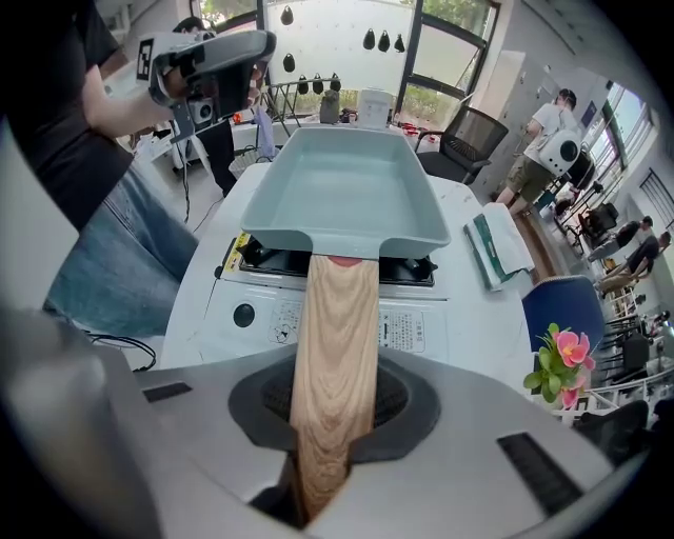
depth of the white stove @ (253, 315)	144 mm
the point at (237, 130) camera depth	1719 mm
the point at (481, 256) z distance from camera	266 mm
farther from viewpoint the point at (453, 190) vs the point at (397, 293)	The point at (453, 190)
the point at (475, 323) camera distance	224 mm
depth of the point at (350, 123)	1786 mm
camera range to the point at (213, 327)	136 mm
